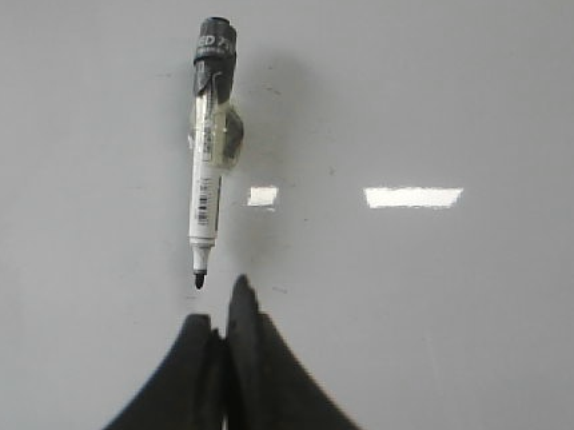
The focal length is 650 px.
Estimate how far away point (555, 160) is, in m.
0.360
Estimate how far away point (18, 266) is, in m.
0.346
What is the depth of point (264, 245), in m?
0.351
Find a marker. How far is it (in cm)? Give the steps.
Pixel: (216, 127)
Edge pixels: (213, 245), (220, 18)
Apparent span = √((220 - 213)² + (245 - 18)²) = 227 px
Real span ≈ 11.4 cm
Depth = focal length · real span / apparent span = 650 · 11.4 / 227 = 32.6 cm
